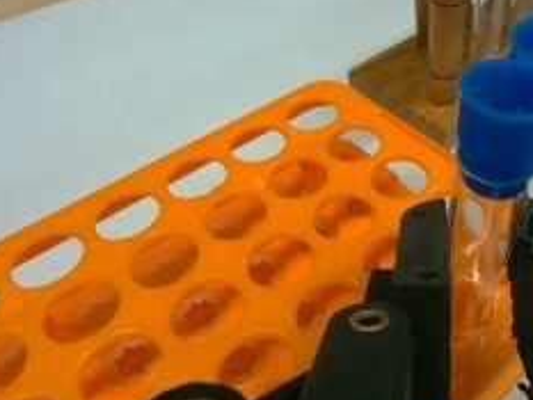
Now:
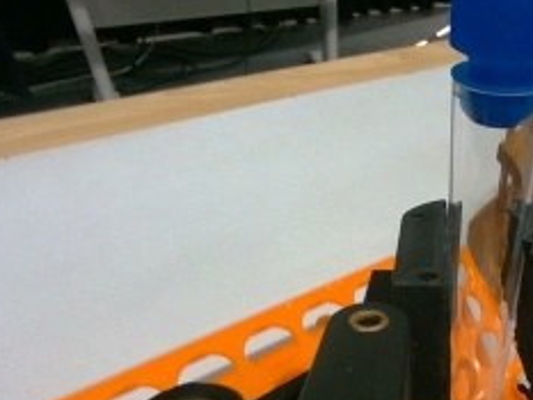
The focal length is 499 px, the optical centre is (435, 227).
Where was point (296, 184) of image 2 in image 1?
[187, 57]
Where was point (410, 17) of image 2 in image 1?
out of view
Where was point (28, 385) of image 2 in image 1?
out of view
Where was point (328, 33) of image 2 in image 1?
out of view
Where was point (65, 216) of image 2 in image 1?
out of view
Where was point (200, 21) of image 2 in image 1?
out of view
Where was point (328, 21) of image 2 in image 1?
out of view
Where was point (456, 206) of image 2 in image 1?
on the gripper
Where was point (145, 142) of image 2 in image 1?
out of view
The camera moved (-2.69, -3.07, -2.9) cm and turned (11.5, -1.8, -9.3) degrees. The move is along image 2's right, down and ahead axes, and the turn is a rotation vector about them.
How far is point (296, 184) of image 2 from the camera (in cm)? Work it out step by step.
In image 1: (187, 57)
Lens distortion: small
Without the rotation = (187, 57) rotated by (-11.5, 1.8, 9.3) degrees = (239, 131)
Parallax in x = 239 − 296 = -57 px
Pixels from centre = 239 − 435 = -196 px
Depth = (focal length × move right − pixels from centre × move ahead) / parallax = (499 × (-2.69) − (-196) × (-2.9)) / (-57) = (-1342.31 − 568.4) / (-57) = -1910.71 / (-57) = 33.5 cm
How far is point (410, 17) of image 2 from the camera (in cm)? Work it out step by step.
In image 1: out of view, so can't triangulate
Depth ≈ 256.2 cm
